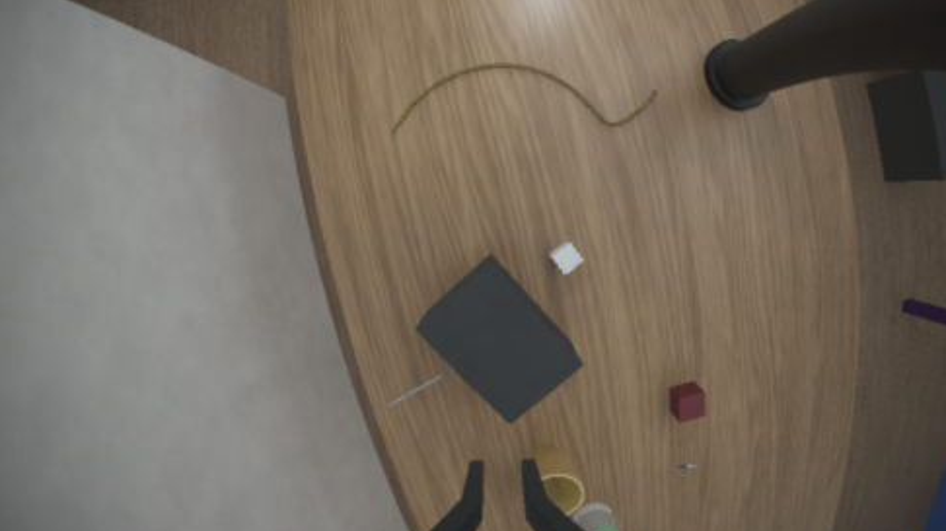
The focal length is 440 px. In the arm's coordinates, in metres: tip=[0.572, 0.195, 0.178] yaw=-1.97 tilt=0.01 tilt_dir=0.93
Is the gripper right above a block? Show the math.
Block: at (686, 401)
Where the gripper would land: (500, 303)
Error right in the image ≈ 0.220 m
Error up in the image ≈ -0.136 m
Image right, in the arm's axes = (cos(yaw), sin(yaw)) = (cos(-1.97), sin(-1.97)) = (-0.389, -0.921)
Image up, in the arm's axes = (-sin(yaw), cos(yaw)) = (0.921, -0.389)
Move = error right * image right + error up * image up = 0.220 * (-0.389, -0.921) + (-0.136) * (0.921, -0.389) = (-0.211, -0.150) m
Target = tip + move = (0.572, 0.195) + (-0.211, -0.150) = (0.361, 0.045) m
Length of the move = sqrt((-0.211)^2 + (-0.150)^2) = 0.259 m
Lined up (within 0.02 m)? 0.259 >= 0.02, so no
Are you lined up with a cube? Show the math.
Cube: at (565, 257)
Where the gripper would land: (500, 303)
Error right in the image ≈ 0.070 m
Error up in the image ≈ 0.036 m
Image right, in the arm's axes = (cos(yaw), sin(yaw)) = (cos(-1.97), sin(-1.97)) = (-0.389, -0.921)
Image up, in the arm's axes = (-sin(yaw), cos(yaw)) = (0.921, -0.389)
Move = error right * image right + error up * image up = 0.070 * (-0.389, -0.921) + 0.036 * (0.921, -0.389) = (0.006, -0.078) m
Target = tip + move = (0.572, 0.195) + (0.006, -0.078) = (0.578, 0.117) m
Length of the move = sqrt(0.006^2 + (-0.078)^2) = 0.078 m
Lined up (within 0.02 m)? 0.078 >= 0.02, so no
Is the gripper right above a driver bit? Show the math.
Driver bit: at (415, 389)
Where the gripper would land: (500, 303)
Error right in the image ≈ -0.100 m
Error up in the image ≈ -0.124 m
Image right, in the arm's axes = (cos(yaw), sin(yaw)) = (cos(-1.97), sin(-1.97)) = (-0.389, -0.921)
Image up, in the arm's axes = (-sin(yaw), cos(yaw)) = (0.921, -0.389)
Move = error right * image right + error up * image up = -0.100 * (-0.389, -0.921) + (-0.124) * (0.921, -0.389) = (-0.075, 0.140) m
Target = tip + move = (0.572, 0.195) + (-0.075, 0.140) = (0.497, 0.335) m
Length of the move = sqrt((-0.075)^2 + 0.140^2) = 0.159 m
Lined up (within 0.02 m)? 0.159 >= 0.02, so no
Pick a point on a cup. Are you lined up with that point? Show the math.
Cup: at (559, 487)
Where the gripper would land: (500, 303)
Error right in the image ≈ 0.072 m
Error up in the image ≈ -0.245 m
Image right, in the arm's axes = (cos(yaw), sin(yaw)) = (cos(-1.97), sin(-1.97)) = (-0.389, -0.921)
Image up, in the arm's axes = (-sin(yaw), cos(yaw)) = (0.921, -0.389)
Move = error right * image right + error up * image up = 0.072 * (-0.389, -0.921) + (-0.245) * (0.921, -0.389) = (-0.254, 0.029) m
Target = tip + move = (0.572, 0.195) + (-0.254, 0.029) = (0.318, 0.224) m
Length of the move = sqrt((-0.254)^2 + 0.029^2) = 0.256 m
Lined up (within 0.02 m)? 0.256 >= 0.02, so no
